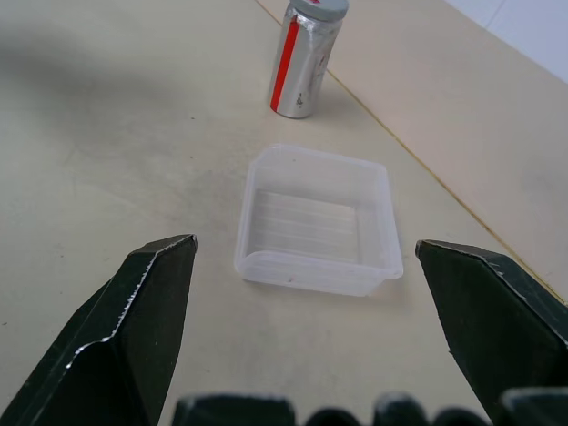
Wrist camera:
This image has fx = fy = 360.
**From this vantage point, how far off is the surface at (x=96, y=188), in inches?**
About 10.6 in from the camera.

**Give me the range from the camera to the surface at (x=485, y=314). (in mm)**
Looks like 74 mm.

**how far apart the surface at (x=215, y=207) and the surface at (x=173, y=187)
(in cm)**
Best guess: 3.8 cm.

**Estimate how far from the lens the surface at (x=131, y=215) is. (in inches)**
Looks like 10.3 in.

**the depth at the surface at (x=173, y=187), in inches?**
Maybe 11.3 in.

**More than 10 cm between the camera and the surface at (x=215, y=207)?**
Yes

